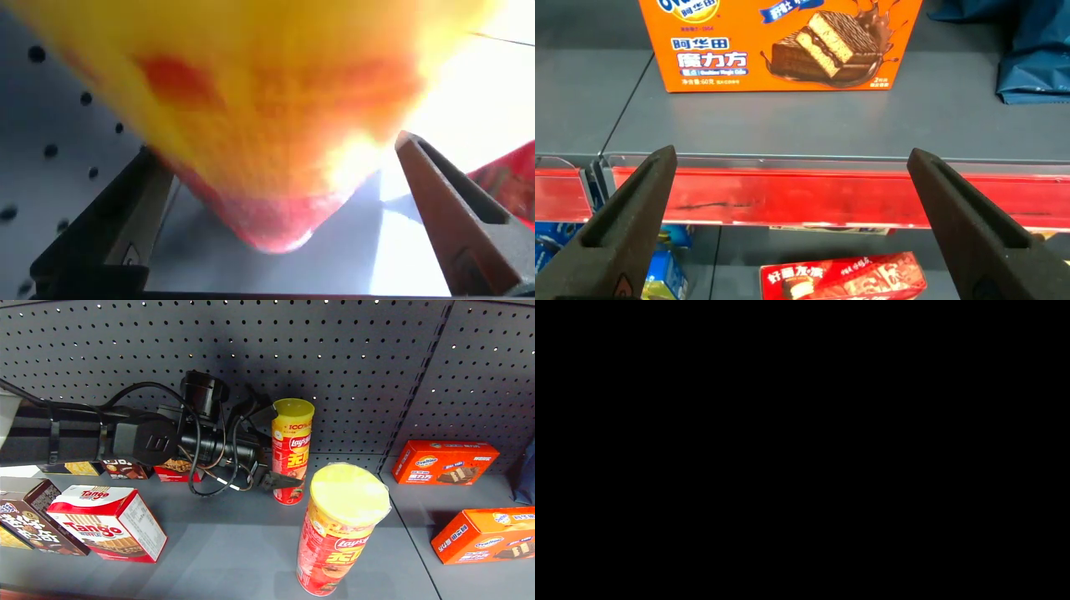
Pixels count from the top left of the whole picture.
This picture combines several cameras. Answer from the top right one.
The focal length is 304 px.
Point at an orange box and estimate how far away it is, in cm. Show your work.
Position in the image: (774, 42)
Endpoints: (652, 46), (905, 46)
Size in pixels = 905 - 652 = 253 px
Physical size ≈ 17.4 cm
Depth = focal length · physical size / size in pixels = 304 · 17.4 / 253 = 20.9 cm
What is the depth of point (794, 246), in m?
0.58
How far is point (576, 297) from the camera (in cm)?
6.1
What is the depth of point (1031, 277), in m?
0.07
